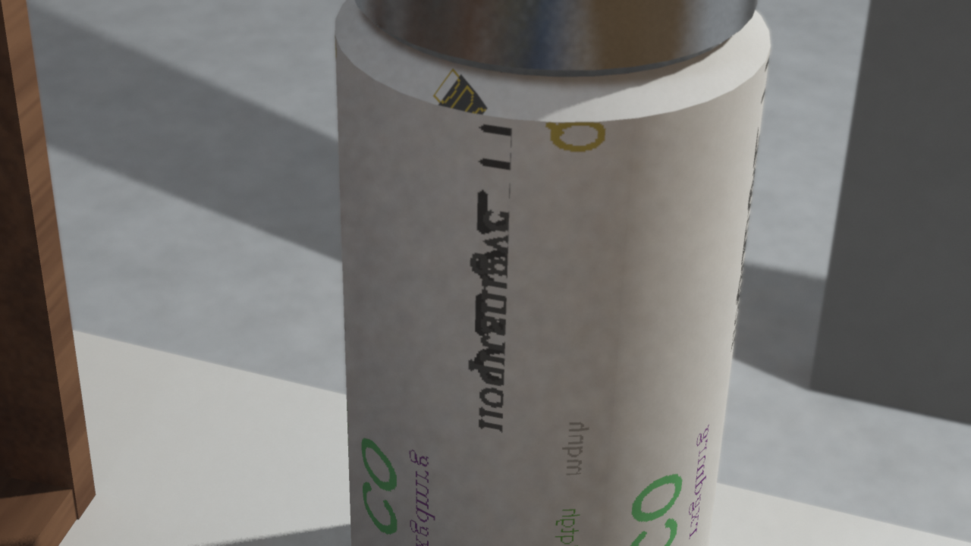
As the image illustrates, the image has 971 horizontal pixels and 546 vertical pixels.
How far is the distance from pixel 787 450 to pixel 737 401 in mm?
91

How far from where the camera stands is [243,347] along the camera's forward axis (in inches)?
69.22

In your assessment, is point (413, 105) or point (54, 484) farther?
point (54, 484)

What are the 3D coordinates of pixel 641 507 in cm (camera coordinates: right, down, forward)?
(2.7, 4.1, 28.0)

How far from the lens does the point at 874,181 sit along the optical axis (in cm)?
156.3

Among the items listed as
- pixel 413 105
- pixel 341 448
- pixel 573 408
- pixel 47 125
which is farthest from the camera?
pixel 47 125

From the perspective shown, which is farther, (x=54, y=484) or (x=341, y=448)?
(x=341, y=448)

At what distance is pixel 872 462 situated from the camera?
160.8cm

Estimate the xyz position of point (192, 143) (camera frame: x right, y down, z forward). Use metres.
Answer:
(-0.397, -0.175, 2.166)

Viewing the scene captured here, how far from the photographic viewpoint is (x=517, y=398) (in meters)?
0.263

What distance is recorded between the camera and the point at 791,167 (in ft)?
7.028

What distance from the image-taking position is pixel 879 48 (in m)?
1.494

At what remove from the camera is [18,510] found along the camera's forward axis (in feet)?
1.139

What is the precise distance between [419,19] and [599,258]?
0.046 m

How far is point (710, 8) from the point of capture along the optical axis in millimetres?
238

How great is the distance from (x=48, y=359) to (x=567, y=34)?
0.512 ft

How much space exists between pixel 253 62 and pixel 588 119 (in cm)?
220.5

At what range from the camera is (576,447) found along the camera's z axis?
10.55 inches

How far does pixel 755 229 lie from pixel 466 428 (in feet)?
5.795

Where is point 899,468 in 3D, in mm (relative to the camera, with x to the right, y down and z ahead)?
(414, 196, 1602)

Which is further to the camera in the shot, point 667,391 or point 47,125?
point 47,125

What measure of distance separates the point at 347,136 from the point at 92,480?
0.139 metres

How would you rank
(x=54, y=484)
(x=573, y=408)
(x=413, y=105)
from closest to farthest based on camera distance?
(x=413, y=105)
(x=573, y=408)
(x=54, y=484)
